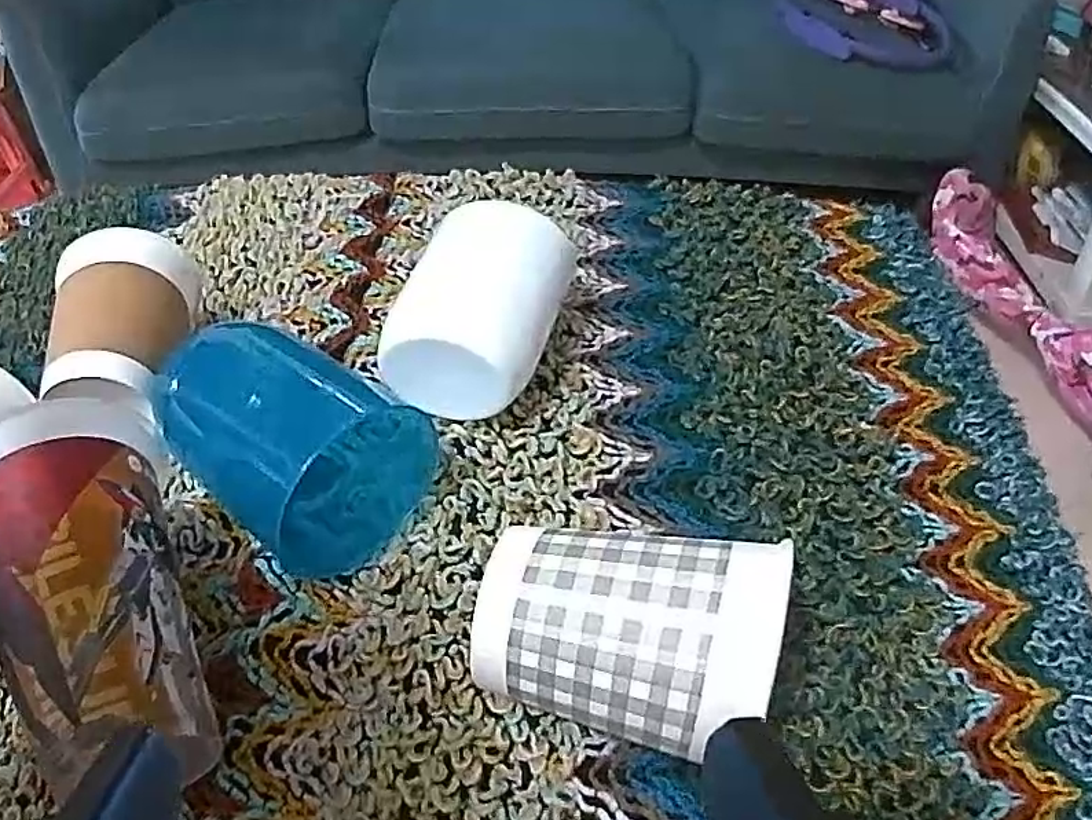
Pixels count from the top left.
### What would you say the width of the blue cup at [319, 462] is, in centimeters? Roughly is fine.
approx. 6 cm

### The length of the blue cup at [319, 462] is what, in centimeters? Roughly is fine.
approx. 11 cm

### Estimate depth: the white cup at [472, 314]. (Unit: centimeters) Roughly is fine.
approx. 32 cm

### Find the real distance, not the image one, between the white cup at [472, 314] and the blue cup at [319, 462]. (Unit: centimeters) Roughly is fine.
approx. 9 cm

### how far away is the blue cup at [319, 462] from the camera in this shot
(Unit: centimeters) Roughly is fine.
approx. 26 cm

